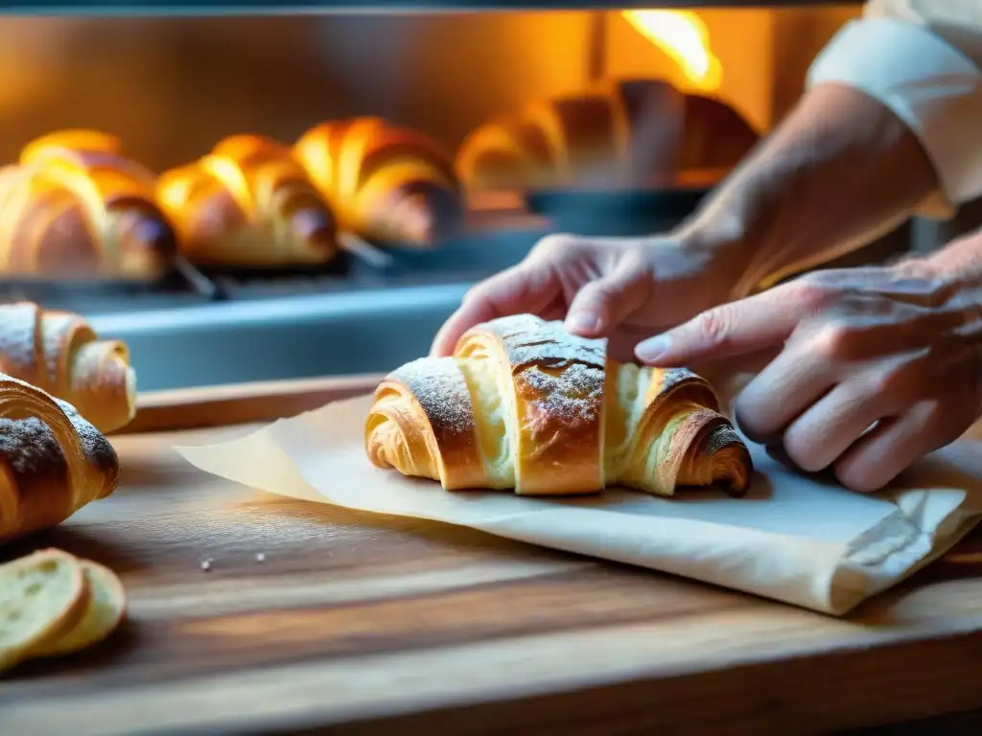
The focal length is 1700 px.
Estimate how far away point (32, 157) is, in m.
0.996
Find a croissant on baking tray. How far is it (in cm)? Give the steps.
Location: (550, 418)
Endpoints: (374, 403), (739, 439)
Size in pixels = √((739 − 374)² + (439 − 403)²) = 367 px
True size ≈ 15.5 cm
Depth = focal length × true size ÷ size in pixels = 1700 × 15.5 ÷ 367 = 71.8 cm
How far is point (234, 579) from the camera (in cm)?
66.4
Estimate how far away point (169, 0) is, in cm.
84.0
